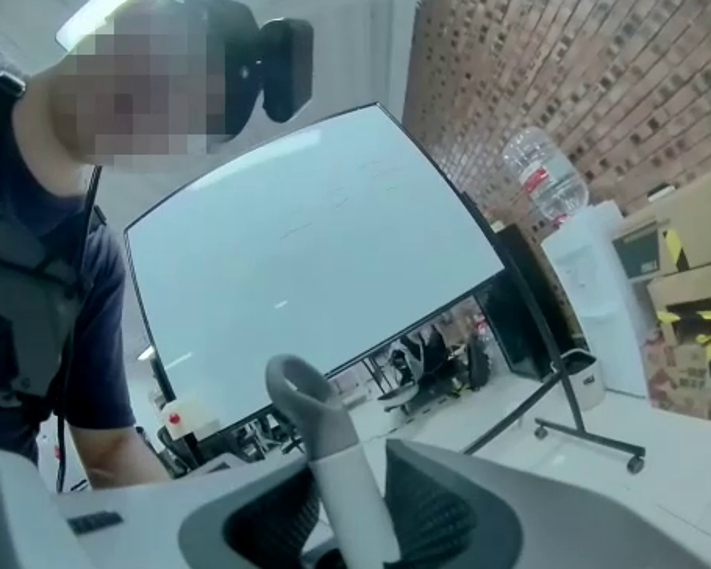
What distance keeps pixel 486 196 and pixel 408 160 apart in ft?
3.897

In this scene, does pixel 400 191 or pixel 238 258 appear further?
pixel 400 191

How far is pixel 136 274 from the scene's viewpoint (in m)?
0.698

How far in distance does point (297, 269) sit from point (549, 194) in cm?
112.3

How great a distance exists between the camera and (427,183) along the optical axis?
838 millimetres

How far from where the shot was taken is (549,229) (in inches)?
50.14

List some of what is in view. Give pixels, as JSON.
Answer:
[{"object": "grey-tipped white handle", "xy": [342, 493]}]

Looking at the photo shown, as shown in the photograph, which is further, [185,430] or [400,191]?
[400,191]

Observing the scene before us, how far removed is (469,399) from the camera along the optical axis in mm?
1667

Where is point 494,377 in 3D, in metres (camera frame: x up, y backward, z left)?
(-0.768, -1.760, -1.214)

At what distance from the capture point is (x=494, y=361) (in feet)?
5.884

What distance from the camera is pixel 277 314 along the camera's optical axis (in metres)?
0.677

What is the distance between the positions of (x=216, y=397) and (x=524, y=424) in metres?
1.501

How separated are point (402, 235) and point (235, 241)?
0.551m

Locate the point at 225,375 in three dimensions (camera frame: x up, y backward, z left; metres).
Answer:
(-0.267, -0.621, 0.395)

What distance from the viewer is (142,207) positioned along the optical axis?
70.29 inches

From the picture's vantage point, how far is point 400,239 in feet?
2.511
